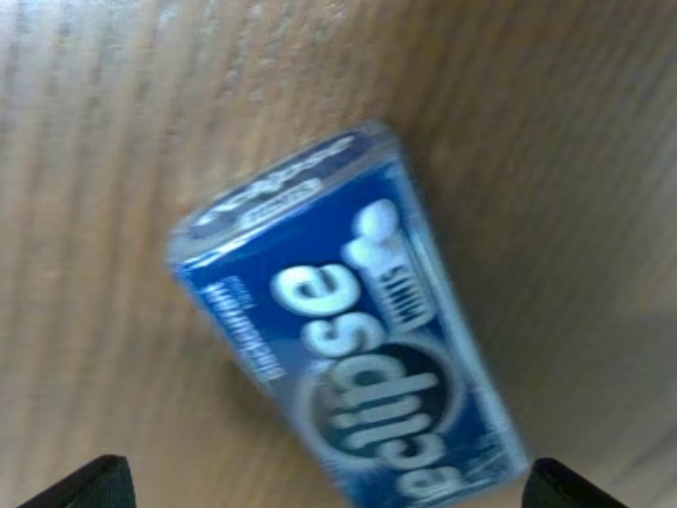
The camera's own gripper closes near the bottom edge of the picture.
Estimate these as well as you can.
how much sideways and how much vertical for the gripper to target the blue packet at pixel <303, 259>
A) left by 0.2cm / up by 4.1cm B) left by 0.2cm / down by 4.1cm
Answer: A
Distance from the jaw tips to the blue packet at pixel <303, 259> along the approach axis? In cm, please.
Answer: 0.6cm
